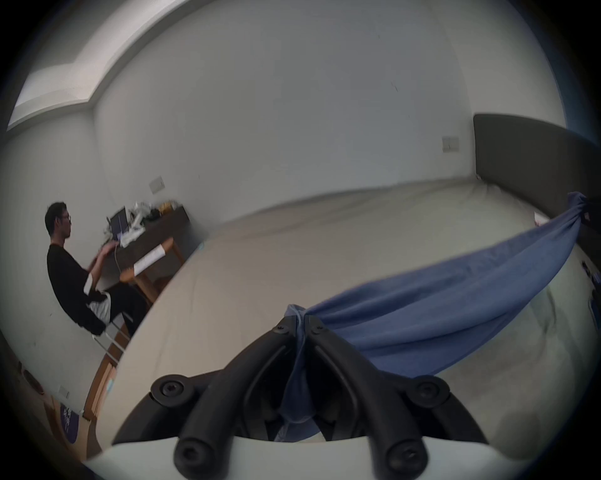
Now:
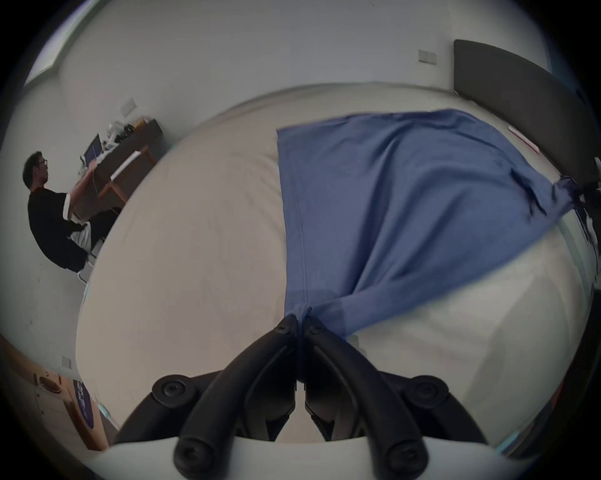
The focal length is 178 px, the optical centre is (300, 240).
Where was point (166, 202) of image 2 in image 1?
[196, 361]
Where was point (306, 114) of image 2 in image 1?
[334, 269]
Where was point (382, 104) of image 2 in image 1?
[411, 247]
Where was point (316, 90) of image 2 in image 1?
[342, 207]
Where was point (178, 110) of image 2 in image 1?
[205, 204]
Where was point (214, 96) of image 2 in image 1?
[240, 198]
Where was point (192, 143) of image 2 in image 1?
[217, 263]
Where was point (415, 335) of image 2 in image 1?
out of view
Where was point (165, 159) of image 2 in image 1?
[189, 268]
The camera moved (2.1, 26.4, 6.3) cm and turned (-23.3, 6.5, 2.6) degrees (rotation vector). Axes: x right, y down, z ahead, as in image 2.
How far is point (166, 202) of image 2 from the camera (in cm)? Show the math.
In image 1: (196, 361)
Lens distortion: too large to triangulate
Depth ≈ 34.0 cm
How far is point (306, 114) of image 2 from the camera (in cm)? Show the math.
In image 1: (334, 269)
Lens distortion: too large to triangulate
Depth ≈ 46.9 cm
